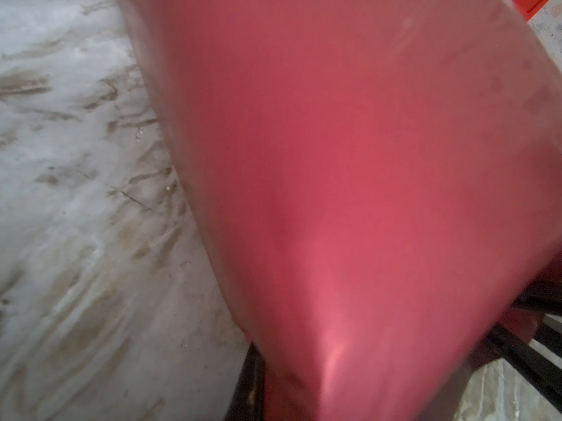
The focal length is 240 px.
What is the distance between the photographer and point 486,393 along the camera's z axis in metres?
0.13

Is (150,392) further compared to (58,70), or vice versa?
(58,70)

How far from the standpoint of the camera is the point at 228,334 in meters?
0.10

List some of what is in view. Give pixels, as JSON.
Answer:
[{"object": "paper", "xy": [354, 182]}]

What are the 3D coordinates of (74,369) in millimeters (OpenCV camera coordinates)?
(-71, 51, 74)

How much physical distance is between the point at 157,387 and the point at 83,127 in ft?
0.35

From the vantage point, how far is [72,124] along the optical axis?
0.10 metres

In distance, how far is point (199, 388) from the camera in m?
0.09

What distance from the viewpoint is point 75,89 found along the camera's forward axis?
105mm

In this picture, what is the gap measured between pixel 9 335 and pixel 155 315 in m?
0.04

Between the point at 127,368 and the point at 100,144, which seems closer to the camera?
the point at 127,368

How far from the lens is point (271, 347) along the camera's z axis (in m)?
0.08

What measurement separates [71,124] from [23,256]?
0.180ft

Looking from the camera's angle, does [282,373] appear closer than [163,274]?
Yes

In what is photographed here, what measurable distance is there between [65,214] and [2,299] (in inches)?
1.26

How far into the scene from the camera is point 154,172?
0.11m

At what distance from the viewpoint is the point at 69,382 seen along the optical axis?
7.2 centimetres

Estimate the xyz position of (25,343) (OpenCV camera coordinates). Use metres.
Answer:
(-0.086, 0.041, 0.071)
